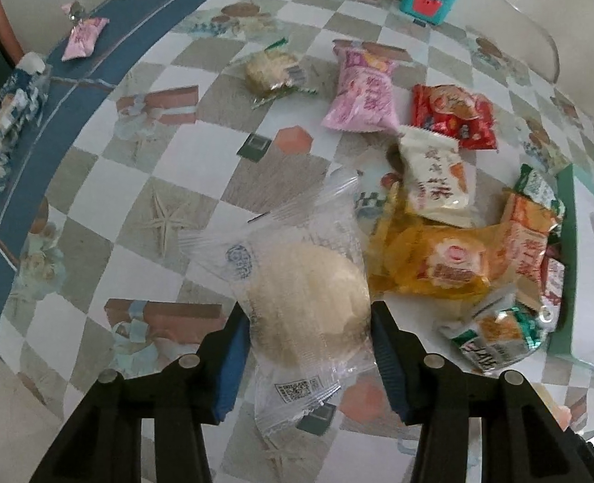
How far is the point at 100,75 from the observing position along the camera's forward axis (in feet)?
0.758

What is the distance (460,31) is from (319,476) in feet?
1.922

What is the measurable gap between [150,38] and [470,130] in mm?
378

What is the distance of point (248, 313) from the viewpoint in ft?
0.354

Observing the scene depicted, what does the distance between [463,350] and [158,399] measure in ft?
0.617

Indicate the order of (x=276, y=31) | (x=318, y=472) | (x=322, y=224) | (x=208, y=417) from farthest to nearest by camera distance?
(x=276, y=31) → (x=318, y=472) → (x=322, y=224) → (x=208, y=417)

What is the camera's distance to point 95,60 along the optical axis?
239mm

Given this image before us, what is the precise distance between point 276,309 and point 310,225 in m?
0.036

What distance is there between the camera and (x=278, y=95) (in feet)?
0.736

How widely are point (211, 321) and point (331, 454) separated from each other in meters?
0.123

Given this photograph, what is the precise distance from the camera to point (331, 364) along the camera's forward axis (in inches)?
3.85

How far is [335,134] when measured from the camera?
0.725 feet

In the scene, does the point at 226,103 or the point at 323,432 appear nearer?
the point at 323,432

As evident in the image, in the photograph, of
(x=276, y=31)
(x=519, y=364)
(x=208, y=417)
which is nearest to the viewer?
(x=208, y=417)

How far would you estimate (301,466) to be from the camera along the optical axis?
0.483 feet

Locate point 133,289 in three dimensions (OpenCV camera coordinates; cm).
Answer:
(-11.7, 3.5, 17.6)

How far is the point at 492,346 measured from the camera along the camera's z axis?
14.9 cm

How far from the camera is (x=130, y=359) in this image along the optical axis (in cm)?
16.1

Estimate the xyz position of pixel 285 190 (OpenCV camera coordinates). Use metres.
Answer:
(-0.009, -0.037, 0.204)

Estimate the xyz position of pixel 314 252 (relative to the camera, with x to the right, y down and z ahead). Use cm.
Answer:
(0.7, 0.4, 10.9)

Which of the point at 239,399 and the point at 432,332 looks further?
the point at 432,332

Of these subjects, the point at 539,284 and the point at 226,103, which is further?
the point at 226,103

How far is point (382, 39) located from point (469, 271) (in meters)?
0.289
